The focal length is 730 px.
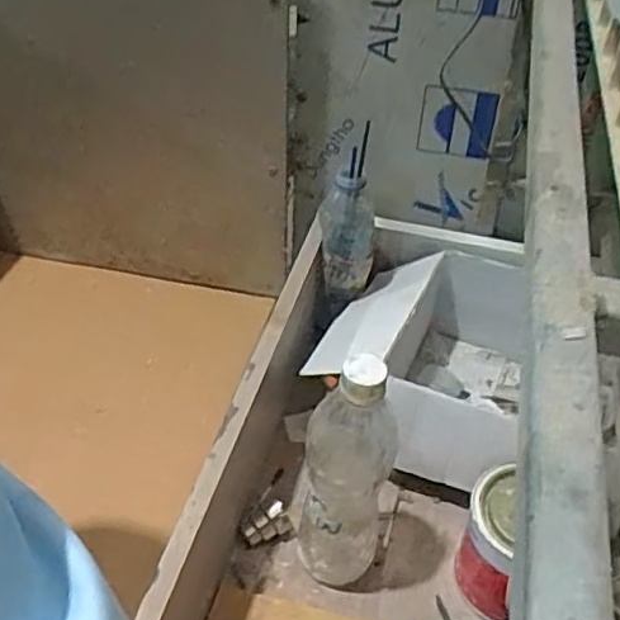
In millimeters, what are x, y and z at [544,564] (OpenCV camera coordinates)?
(56, 61, 171)

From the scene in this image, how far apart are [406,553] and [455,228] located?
360 millimetres

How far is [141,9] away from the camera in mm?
722

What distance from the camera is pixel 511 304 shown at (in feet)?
2.64

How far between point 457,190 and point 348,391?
1.266 ft

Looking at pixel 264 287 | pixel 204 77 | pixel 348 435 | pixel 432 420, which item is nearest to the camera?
pixel 348 435

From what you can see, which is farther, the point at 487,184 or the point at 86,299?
the point at 86,299

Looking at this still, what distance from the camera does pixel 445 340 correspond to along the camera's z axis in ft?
2.82

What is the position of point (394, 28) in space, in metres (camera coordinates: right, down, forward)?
(0.081, -0.269, 0.700)

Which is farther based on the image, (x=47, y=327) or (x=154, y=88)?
(x=47, y=327)

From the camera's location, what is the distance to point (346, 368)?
0.50 m

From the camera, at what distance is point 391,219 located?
0.84 m

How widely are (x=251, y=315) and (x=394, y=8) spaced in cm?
43.1

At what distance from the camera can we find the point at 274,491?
2.312 feet

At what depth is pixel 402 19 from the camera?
67.7 centimetres

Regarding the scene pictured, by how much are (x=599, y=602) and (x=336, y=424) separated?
0.36 m

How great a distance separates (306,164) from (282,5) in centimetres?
18.5

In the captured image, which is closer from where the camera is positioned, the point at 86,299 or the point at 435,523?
the point at 435,523

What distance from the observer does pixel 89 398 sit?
1.08 meters

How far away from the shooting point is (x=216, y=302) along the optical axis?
97.5 cm

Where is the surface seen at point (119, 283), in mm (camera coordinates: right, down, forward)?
(-258, -36, 989)

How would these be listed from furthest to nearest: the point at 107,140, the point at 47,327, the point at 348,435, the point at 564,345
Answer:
the point at 47,327 → the point at 107,140 → the point at 348,435 → the point at 564,345

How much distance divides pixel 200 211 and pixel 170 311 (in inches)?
6.84
